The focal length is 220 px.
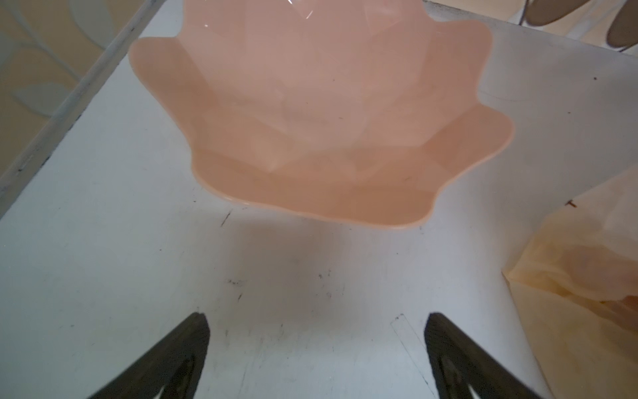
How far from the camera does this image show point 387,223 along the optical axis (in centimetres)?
11.0

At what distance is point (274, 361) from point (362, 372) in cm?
5.7

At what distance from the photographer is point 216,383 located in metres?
0.13

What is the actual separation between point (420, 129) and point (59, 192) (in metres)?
0.28

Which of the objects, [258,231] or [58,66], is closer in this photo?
[258,231]

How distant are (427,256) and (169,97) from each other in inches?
8.23

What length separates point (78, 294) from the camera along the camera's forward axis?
0.14 metres

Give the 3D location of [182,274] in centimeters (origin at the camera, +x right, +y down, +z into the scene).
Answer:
(-9.3, 4.9, 15.2)

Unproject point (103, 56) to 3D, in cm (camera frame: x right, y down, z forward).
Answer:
(-24.8, -15.4, 25.7)

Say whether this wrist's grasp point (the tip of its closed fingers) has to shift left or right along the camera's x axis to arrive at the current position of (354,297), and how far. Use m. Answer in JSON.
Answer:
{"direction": "right", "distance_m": 0.026}

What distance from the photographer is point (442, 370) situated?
8.3 centimetres

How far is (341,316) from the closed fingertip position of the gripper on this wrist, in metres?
0.07

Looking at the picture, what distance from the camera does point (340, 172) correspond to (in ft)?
0.58

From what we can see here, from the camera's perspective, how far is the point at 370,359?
0.15 meters

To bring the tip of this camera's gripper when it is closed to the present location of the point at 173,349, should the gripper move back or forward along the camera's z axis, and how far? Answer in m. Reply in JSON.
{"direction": "back", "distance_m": 0.022}

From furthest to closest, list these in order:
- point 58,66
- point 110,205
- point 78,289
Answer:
point 58,66 > point 110,205 > point 78,289

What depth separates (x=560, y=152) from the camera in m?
0.23

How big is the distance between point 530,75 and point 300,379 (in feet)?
1.28

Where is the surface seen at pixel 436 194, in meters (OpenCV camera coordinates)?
(0.071, -0.002, 0.134)

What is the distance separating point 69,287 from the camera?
0.467ft

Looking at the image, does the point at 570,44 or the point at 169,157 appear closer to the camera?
the point at 169,157

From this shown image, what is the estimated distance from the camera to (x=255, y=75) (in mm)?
202

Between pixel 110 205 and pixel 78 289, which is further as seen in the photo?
pixel 110 205

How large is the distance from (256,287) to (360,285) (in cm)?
7.4

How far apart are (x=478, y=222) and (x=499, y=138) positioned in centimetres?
8.0

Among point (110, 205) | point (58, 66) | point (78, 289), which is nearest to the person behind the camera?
point (78, 289)

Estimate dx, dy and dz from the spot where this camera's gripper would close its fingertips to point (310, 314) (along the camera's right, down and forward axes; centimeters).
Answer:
(-0.5, 2.4, 5.7)
